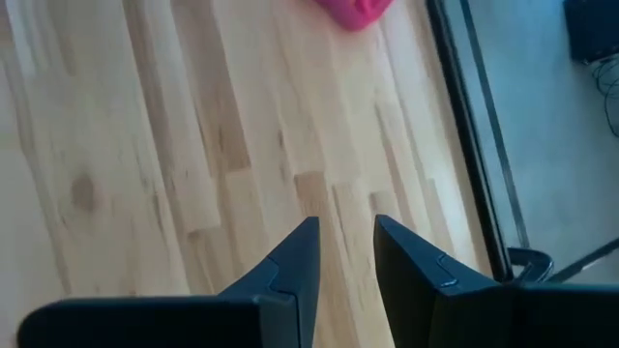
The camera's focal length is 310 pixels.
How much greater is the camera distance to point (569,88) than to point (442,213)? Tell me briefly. Roughly 1.627 m farther from the camera.
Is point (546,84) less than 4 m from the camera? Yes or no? yes
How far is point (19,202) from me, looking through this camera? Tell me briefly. Roughly 0.256 m from the viewpoint.
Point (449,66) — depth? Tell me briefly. Around 0.468 m.
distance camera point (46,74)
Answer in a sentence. Its depth is about 0.272 m.
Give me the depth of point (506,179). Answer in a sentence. It's about 1.735 m away.
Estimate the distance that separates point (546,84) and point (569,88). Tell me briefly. 0.242 m
